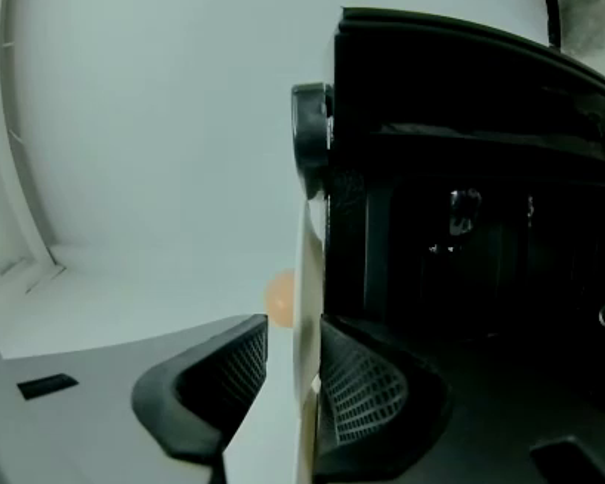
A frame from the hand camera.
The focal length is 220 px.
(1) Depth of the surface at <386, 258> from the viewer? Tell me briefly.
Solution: Roughly 12.3 cm from the viewpoint.
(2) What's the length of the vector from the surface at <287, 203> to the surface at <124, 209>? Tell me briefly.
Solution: It's about 75.0 cm.
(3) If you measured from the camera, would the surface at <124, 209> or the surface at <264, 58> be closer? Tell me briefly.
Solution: The surface at <264, 58> is closer to the camera.
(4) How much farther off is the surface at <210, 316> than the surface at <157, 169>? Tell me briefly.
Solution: 11.9 cm farther.
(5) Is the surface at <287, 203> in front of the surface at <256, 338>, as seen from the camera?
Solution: No.
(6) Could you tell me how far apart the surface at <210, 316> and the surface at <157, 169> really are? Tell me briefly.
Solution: Somewhere around 61.9 cm.
